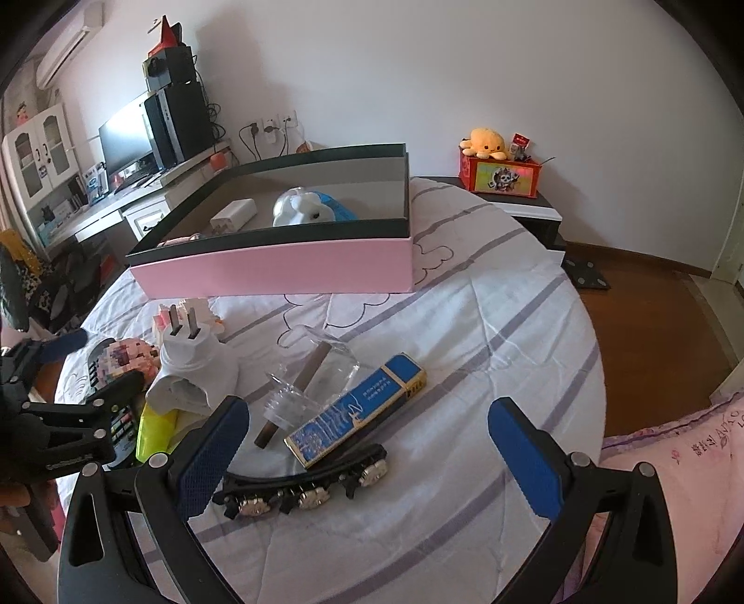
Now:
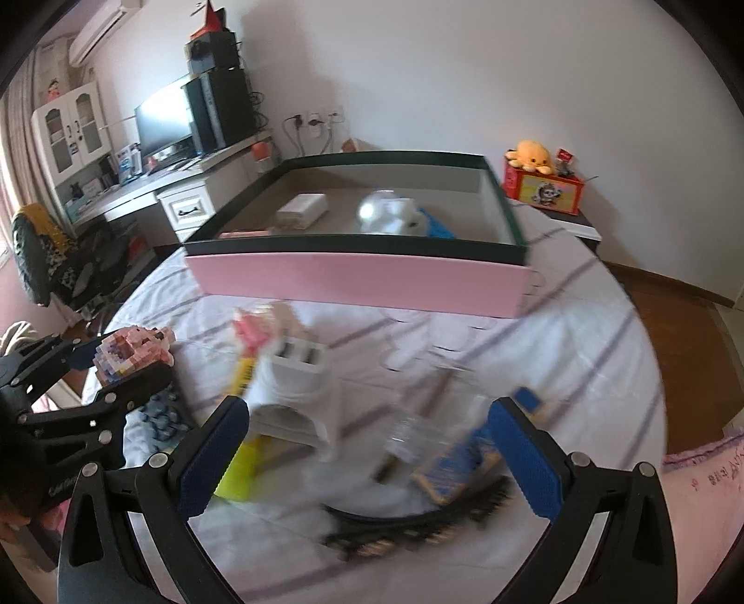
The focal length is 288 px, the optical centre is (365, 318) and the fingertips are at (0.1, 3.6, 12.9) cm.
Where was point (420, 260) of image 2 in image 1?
[314, 246]
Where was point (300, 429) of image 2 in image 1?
[201, 401]
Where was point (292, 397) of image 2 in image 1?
[181, 368]
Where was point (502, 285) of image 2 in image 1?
[390, 259]
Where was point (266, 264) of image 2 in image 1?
[193, 266]
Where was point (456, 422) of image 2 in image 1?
[329, 391]
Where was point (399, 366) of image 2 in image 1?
[289, 344]
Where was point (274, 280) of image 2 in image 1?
[201, 280]
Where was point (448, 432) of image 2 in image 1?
[320, 400]
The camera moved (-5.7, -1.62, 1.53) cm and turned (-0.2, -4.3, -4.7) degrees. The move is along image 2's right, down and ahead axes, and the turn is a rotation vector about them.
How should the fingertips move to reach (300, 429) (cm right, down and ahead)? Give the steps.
Same point in image 1: (201, 401)
Lens distortion: too large to triangulate
Depth by eye ≈ 14.0 cm
Right of the camera ≈ -3.4 cm
Down from the camera ≈ 5.8 cm
From the fingertips = (right, down, depth) − fingertips = (-3.4, 5.8, 14.0) − (0.1, 3.6, 12.9) = (-3.5, 2.2, 1.1) cm
Between the fingers? no
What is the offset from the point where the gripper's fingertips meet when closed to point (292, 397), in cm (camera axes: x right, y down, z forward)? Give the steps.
Same point in image 1: (181, 368)
Lens distortion: too large to triangulate
Depth by eye ≈ 11.9 cm
Right of the camera ≈ -3.2 cm
Down from the camera ≈ 3.4 cm
From the fingertips = (right, down, depth) − fingertips = (-3.2, 3.4, 11.9) − (0.1, 3.6, 12.9) = (-3.3, -0.2, -1.0) cm
Between the fingers? maybe
